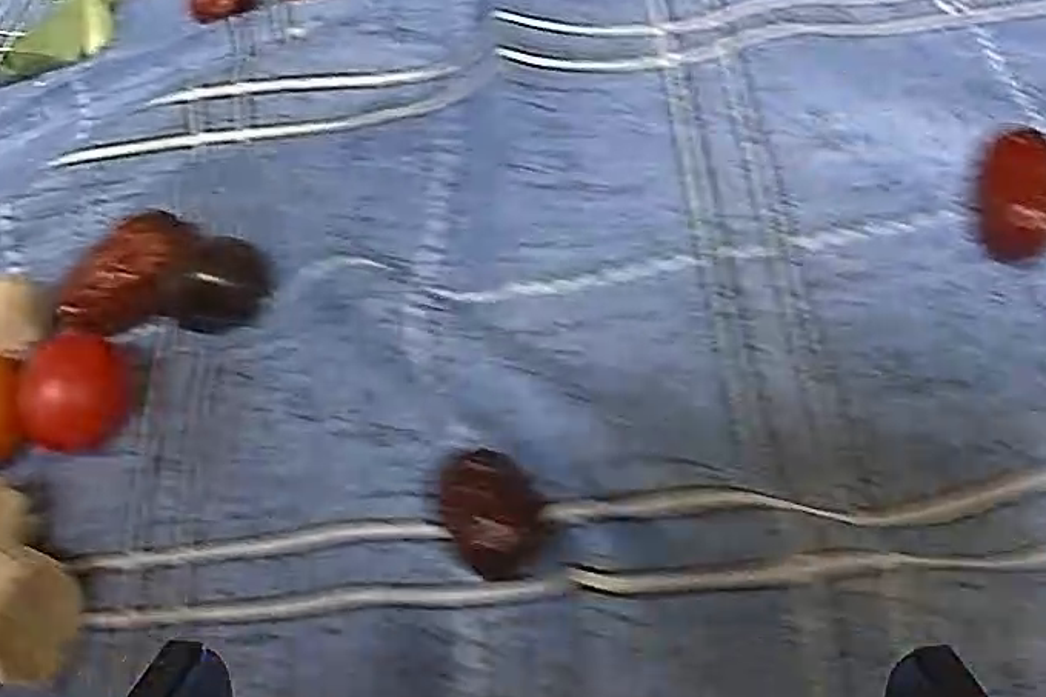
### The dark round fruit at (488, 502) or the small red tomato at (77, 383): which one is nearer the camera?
dark round fruit

